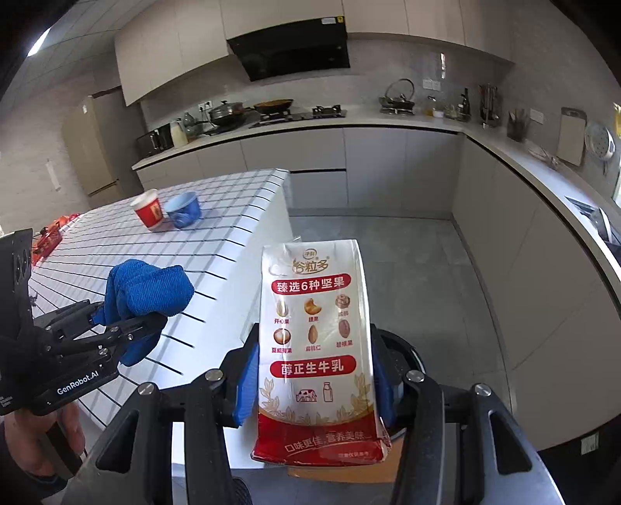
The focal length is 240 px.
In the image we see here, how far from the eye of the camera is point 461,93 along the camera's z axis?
1.336m

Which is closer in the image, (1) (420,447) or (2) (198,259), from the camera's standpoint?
(1) (420,447)

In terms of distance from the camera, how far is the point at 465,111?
1.301m

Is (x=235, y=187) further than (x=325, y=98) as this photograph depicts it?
No

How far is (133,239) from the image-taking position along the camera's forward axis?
1.510 ft

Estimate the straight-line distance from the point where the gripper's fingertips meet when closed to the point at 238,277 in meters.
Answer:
0.290

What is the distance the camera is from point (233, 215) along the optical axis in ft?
1.465

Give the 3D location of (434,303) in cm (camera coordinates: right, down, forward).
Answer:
(69.9, 20.1, 122.9)

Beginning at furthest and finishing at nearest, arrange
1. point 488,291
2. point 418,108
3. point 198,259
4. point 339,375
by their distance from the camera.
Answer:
point 418,108 → point 488,291 → point 198,259 → point 339,375

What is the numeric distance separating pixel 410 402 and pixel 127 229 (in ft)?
2.360

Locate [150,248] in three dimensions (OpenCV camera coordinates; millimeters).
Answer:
(-337, -41, 414)

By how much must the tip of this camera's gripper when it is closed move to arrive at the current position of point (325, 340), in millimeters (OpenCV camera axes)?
(4, -7, -35)

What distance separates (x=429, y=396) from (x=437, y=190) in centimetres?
188.9

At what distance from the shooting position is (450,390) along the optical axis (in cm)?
6.6

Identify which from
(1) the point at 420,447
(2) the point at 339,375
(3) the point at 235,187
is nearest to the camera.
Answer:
(1) the point at 420,447

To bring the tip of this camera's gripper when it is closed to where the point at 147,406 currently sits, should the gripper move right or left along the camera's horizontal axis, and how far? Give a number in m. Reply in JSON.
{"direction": "left", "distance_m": 0.053}

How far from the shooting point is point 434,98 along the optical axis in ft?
4.501

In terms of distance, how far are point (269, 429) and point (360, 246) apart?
161.6cm

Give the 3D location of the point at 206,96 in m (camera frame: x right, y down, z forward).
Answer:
(-1.039, -1.685, 1.723)

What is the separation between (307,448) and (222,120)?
86.02 inches

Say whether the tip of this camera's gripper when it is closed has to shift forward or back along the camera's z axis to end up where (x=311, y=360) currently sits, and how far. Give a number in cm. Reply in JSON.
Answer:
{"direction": "back", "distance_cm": 3.9}

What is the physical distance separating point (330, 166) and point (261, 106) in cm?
75.3

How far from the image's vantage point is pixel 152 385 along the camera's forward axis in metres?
0.062

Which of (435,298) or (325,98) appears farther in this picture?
(325,98)

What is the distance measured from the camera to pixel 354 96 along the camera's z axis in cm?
162.1

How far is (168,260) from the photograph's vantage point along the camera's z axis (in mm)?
371

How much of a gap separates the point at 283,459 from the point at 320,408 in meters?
0.025
